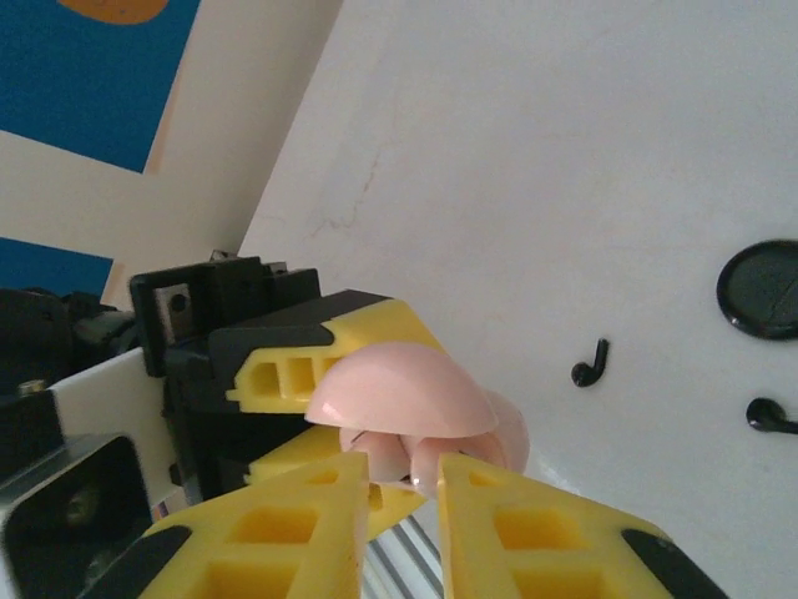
**If every pixel's x were replaced by width minus x, which side would the black round disc land on, right or left?**
Left.

**I want a half-size crop that includes the black round disc. Which half do I discard, left or right?**
Left.

